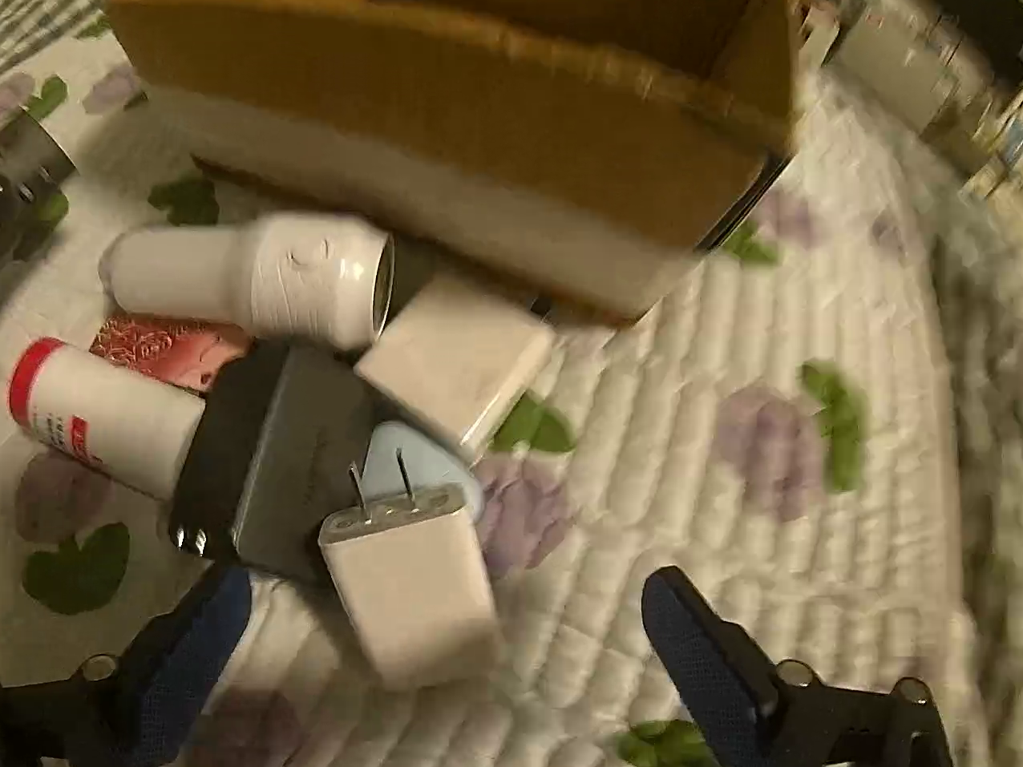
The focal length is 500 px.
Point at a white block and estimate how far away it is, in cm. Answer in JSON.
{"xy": [457, 361], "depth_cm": 15.6}
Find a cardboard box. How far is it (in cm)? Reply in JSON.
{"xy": [472, 102], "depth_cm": 9.5}
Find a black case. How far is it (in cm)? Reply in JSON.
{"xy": [281, 465], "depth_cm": 12.2}
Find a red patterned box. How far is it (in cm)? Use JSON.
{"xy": [159, 348], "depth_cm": 15.7}
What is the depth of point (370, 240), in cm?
13.6
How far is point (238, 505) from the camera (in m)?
0.111
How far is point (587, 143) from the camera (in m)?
0.094
